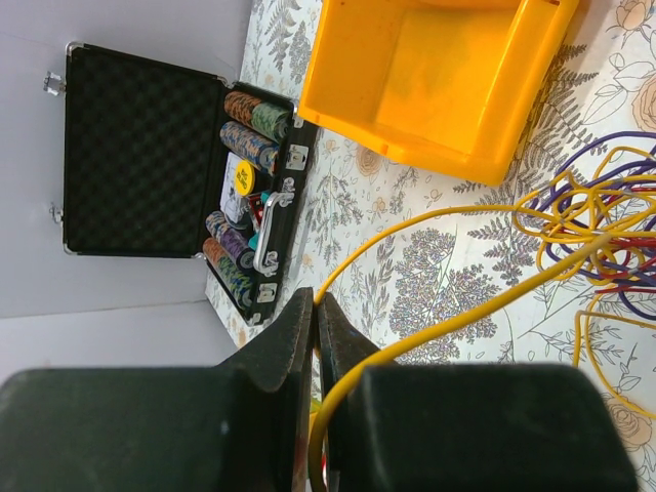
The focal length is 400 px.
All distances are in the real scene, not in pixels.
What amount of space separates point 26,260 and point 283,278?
41.0cm

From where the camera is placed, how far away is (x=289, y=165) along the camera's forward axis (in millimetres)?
463

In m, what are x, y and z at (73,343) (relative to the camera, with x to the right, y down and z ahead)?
(-0.389, 0.148, 0.628)

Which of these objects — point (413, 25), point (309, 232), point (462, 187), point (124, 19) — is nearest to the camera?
point (462, 187)

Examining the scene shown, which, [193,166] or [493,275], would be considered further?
[193,166]

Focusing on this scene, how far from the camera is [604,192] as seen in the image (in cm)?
22.1

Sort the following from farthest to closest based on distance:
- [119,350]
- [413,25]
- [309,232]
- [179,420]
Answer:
[119,350], [309,232], [413,25], [179,420]

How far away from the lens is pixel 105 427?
3.0 cm

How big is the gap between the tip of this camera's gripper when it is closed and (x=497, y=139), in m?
0.17

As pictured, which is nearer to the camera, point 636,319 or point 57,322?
point 636,319

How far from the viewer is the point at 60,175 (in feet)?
1.92

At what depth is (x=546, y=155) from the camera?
0.26 m

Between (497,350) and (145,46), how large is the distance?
59.3cm

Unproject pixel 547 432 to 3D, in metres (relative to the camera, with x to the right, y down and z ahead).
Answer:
(0.018, 0.014, 0.031)

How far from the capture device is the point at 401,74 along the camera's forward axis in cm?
35.5

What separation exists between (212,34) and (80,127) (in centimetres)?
23.9

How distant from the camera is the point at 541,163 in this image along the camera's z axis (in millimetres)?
258

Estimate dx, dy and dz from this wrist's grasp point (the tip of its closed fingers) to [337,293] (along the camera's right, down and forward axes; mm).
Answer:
(21, 30, 291)

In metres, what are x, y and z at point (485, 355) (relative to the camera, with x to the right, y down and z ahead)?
(0.121, 0.077, 0.293)

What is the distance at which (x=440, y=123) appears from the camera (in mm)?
321

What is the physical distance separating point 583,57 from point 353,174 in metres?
0.22

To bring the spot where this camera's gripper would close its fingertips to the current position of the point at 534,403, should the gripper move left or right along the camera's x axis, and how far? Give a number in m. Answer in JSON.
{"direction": "right", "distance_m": 0.019}

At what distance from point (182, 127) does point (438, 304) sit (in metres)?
0.47

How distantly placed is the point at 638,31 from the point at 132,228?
635mm

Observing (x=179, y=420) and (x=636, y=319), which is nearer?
(x=179, y=420)

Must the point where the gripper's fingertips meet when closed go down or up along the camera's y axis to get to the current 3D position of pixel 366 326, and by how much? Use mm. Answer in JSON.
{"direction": "down", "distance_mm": 58}

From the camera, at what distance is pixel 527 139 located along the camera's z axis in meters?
0.27
